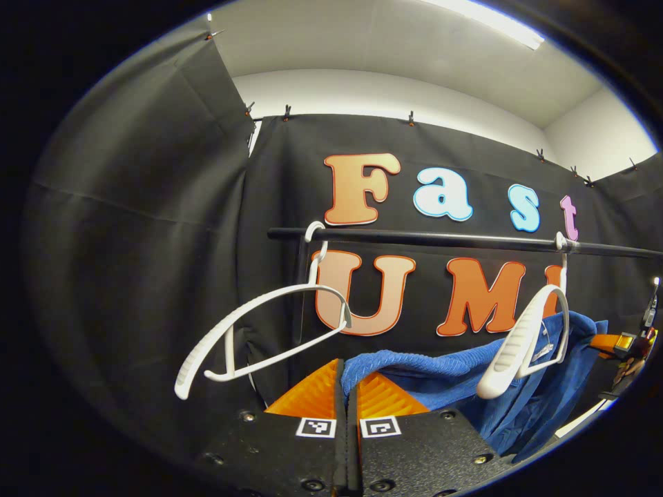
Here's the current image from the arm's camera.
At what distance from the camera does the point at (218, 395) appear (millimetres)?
523
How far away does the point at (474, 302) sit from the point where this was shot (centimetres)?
62.2
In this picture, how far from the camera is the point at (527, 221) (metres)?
0.614
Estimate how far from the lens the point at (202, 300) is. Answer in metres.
0.551
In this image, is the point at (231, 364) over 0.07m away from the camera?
Yes.
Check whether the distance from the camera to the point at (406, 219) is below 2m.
Yes.
